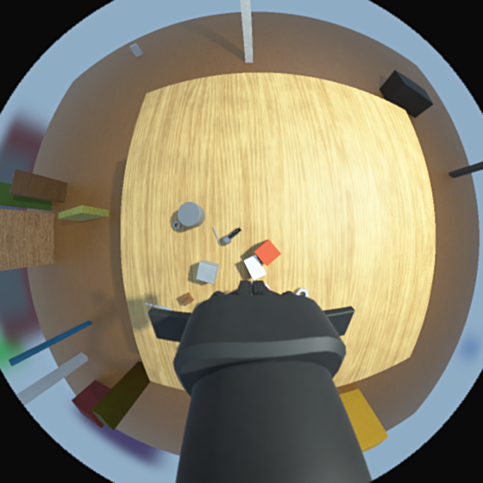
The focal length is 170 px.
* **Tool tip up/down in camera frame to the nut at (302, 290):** Down
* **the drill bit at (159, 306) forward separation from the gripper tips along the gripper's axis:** 203 mm
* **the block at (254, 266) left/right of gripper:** Right
